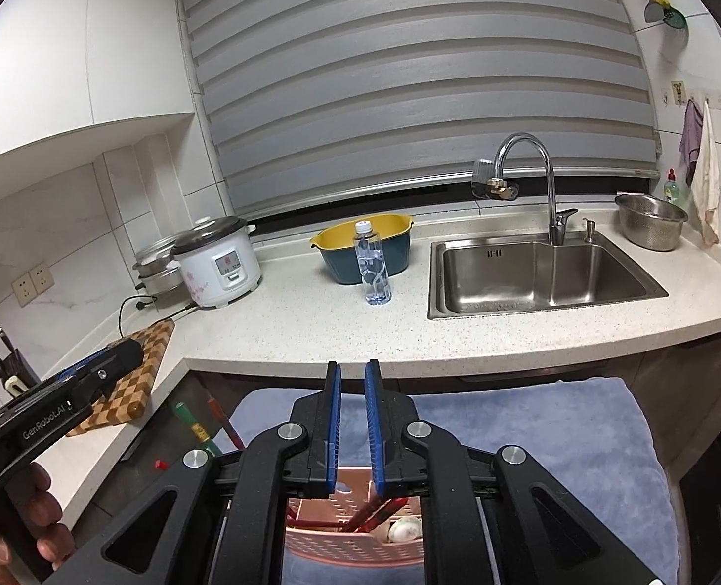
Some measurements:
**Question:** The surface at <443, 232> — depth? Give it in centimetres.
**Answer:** 94.7 centimetres

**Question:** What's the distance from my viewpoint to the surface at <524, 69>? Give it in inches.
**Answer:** 26.2 inches

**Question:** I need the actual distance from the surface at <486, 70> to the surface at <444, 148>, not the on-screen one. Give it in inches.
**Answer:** 12.2 inches

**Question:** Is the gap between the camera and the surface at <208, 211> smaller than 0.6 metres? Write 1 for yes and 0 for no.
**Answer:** 0

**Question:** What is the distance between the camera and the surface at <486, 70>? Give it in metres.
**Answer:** 0.704 metres

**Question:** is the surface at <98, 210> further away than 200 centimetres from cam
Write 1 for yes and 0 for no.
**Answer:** 0

